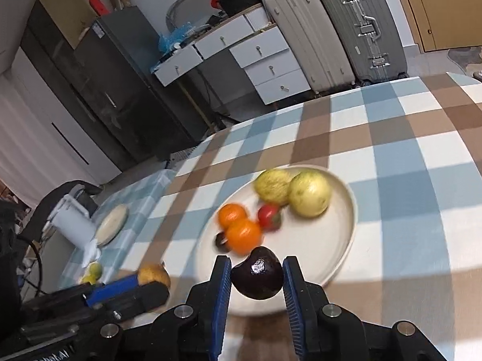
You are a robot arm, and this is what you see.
If the photo were flipped horizontally, which side would the white kettle be on, left or right? Return JSON.
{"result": "right"}
Should I advise someone starting from the white kettle to search to the left in the image for the dark purple fruit @ (258, 279)? Return JSON.
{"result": "no"}
Does the white kettle fail to be farther from the lens than the dark purple fruit @ (258, 279)? Return JSON.
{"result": "no"}
